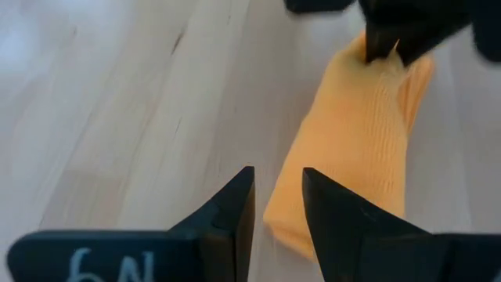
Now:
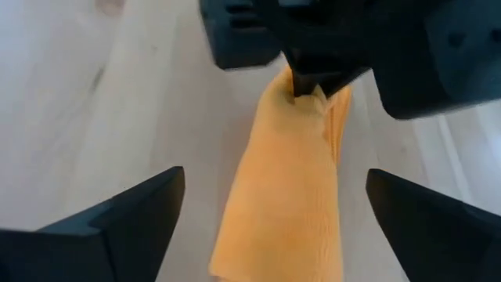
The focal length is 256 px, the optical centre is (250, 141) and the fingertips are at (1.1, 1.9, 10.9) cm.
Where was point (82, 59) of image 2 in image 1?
[165, 27]
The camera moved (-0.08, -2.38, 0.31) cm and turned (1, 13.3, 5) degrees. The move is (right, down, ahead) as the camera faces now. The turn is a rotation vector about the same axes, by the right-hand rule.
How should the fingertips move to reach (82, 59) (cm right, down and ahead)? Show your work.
In image 1: (165, 27)
Lens distortion: small
Corrected for the turn = (165, 27) rotated by (-1, -13.3, -5) degrees = (82, 31)
Shift in y = 31 - 59 = -28 px
Pixels from centre = 31 - 141 = -110 px
Depth = (focal length * move down - pixels from centre * move ahead) / shift = (256 * (-2.38) - (-110) * 0.31) / (-28) = (-609.28 - (-34.1)) / (-28) = -575.18 / (-28) = 20.5 cm
Right of the camera ~ -13.6 cm
Down from the camera ~ -6.6 cm
Offset = (right, down, depth) - fingertips = (-13.6, -6.6, 20.5) - (1.1, 1.9, 10.9) = (-14.7, -8.5, 9.6) cm
Would closing now pinch that exact spot? no
